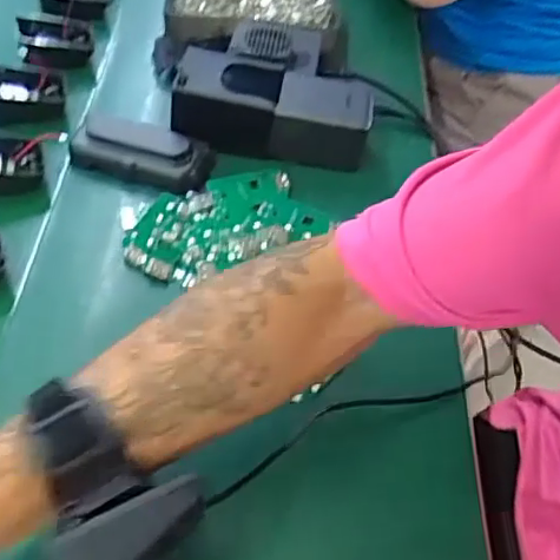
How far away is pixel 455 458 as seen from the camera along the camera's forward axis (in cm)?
43.5

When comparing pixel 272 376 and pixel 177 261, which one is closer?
pixel 272 376

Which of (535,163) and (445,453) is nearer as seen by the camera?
(535,163)

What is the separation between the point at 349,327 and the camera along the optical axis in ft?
1.138

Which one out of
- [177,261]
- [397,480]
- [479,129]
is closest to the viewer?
[397,480]

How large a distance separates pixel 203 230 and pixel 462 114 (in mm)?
467

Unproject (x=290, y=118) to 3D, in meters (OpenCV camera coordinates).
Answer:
(0.008, -0.126, 0.530)

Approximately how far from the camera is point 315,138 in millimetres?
544

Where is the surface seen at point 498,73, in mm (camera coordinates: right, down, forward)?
(255, -242, 796)

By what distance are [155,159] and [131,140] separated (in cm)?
2.4

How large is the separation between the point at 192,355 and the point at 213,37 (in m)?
0.397

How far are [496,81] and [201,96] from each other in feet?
1.417

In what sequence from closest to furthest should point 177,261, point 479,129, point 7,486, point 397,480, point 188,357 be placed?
point 7,486 → point 188,357 → point 397,480 → point 177,261 → point 479,129

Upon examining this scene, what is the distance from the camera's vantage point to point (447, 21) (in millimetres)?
776

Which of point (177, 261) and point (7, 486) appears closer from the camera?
point (7, 486)

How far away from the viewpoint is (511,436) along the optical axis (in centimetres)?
52.8

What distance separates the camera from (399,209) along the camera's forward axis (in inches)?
12.98

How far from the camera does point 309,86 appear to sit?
540 mm

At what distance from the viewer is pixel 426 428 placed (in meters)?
0.435

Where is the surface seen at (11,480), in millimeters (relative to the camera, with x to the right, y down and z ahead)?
(-110, 82, 284)

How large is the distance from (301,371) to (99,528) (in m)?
0.117

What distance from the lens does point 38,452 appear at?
290 millimetres

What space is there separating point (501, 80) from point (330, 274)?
1.856ft
